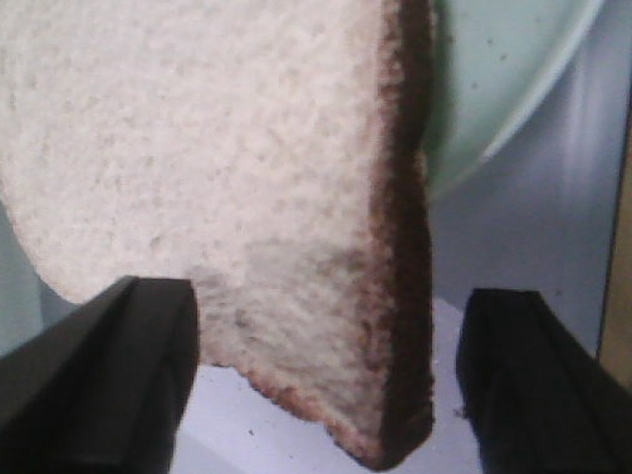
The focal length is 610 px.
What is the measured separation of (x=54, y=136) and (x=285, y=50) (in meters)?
0.075

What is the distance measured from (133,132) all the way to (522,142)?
0.089 metres

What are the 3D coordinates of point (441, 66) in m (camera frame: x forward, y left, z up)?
(0.121, -0.025, 0.034)

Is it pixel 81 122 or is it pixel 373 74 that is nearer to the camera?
pixel 373 74

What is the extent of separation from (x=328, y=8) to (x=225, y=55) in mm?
27

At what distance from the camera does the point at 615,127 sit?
0.356 ft

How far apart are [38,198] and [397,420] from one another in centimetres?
11.4

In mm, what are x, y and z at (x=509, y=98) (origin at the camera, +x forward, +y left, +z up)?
(115, -37, 26)

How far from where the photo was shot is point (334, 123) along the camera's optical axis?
0.386 ft

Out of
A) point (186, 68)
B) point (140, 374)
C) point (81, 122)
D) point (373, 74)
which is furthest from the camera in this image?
point (81, 122)

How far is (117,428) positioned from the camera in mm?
79

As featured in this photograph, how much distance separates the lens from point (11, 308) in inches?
9.33

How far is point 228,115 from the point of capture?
0.435 ft

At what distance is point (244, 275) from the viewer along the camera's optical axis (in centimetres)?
13.9

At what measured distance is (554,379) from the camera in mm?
88

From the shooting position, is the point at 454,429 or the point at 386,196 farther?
the point at 454,429

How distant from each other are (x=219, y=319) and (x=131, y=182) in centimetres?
4.0

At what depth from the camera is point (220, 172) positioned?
0.137 metres

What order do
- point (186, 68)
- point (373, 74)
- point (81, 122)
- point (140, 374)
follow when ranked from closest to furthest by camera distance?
1. point (140, 374)
2. point (373, 74)
3. point (186, 68)
4. point (81, 122)

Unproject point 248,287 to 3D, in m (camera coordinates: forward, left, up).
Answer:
(0.139, 0.015, -0.011)

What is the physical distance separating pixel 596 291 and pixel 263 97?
7.7cm

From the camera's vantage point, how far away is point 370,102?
0.370 feet

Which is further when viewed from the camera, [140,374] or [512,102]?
[512,102]
